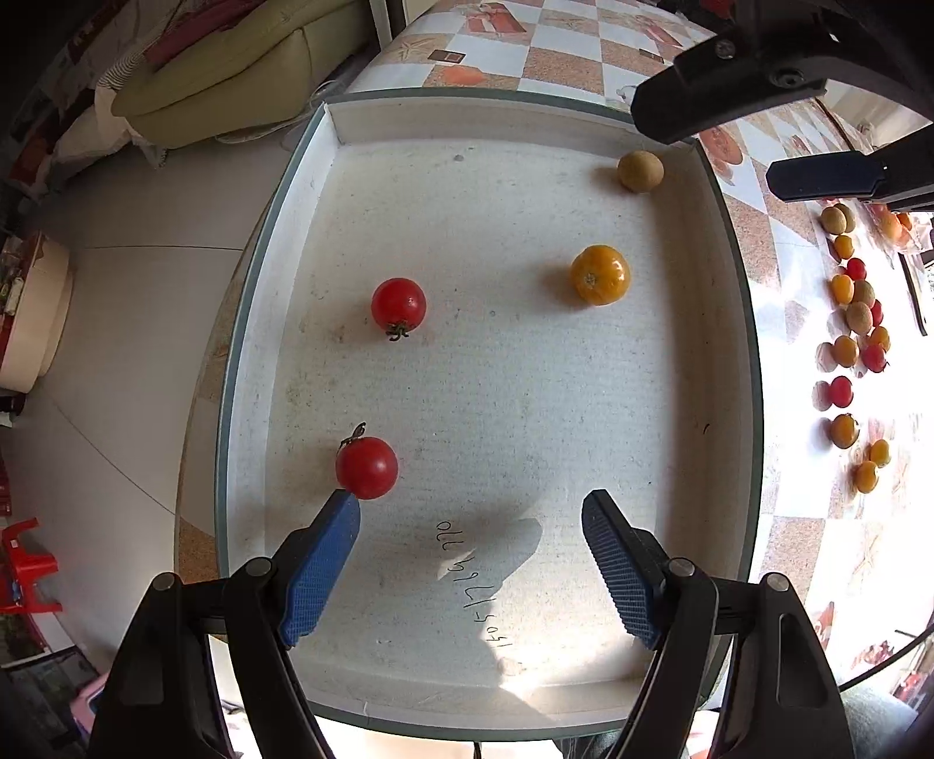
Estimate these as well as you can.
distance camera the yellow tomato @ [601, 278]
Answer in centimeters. approx. 12.6 centimeters
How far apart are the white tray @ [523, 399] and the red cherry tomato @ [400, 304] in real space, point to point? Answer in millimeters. approx. 59 millimeters
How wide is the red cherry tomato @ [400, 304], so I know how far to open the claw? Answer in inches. approx. 0.8 inches
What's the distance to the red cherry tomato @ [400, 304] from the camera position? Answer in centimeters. approx. 12.6 centimeters
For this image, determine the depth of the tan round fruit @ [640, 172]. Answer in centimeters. approx. 14.2 centimeters
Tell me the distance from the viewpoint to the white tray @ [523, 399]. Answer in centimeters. approx. 13.9 centimeters
